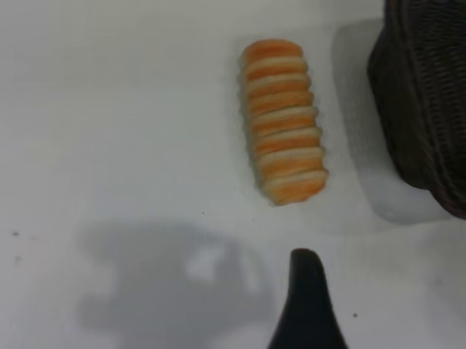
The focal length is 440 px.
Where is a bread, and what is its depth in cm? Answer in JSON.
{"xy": [288, 153], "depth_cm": 37.8}
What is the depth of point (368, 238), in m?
0.417
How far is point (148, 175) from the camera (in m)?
0.395
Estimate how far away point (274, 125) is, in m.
0.385
